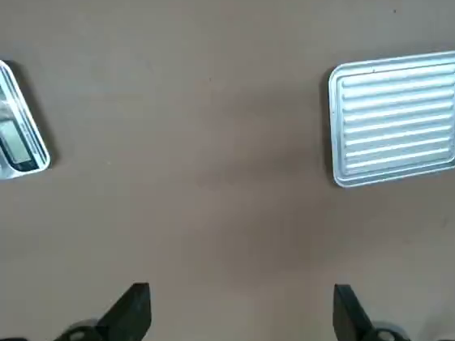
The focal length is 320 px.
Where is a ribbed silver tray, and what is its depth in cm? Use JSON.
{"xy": [401, 109], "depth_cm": 52.4}
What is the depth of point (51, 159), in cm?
44.7
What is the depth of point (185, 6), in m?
0.423
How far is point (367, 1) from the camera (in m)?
0.465
